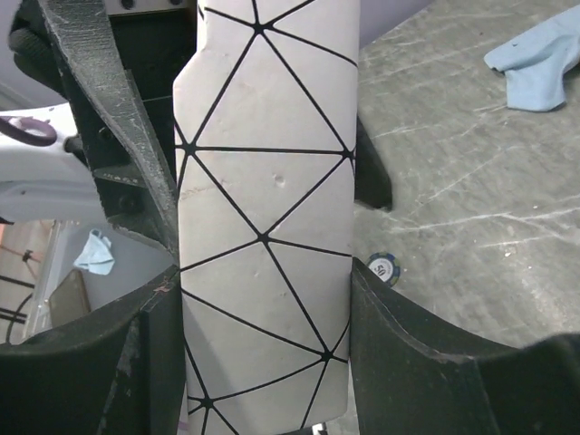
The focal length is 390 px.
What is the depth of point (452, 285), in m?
0.352
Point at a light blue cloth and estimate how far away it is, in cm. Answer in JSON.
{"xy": [96, 260], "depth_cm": 69.7}
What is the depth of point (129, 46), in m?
0.167
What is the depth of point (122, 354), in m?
0.076
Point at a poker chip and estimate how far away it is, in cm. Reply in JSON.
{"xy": [390, 266], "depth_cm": 39.1}
